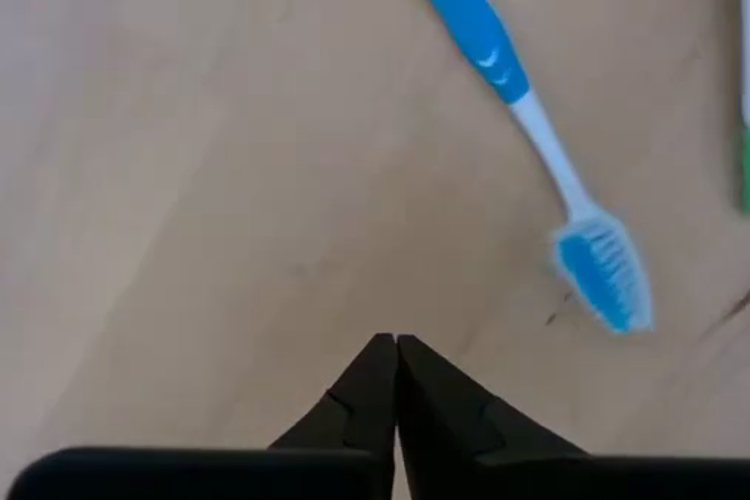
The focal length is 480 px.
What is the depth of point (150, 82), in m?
0.140
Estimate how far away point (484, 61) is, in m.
0.125
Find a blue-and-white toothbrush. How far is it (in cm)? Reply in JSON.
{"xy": [598, 261], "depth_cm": 12.9}
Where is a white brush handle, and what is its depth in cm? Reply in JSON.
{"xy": [528, 111], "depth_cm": 12.6}
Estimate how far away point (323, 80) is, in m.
0.134
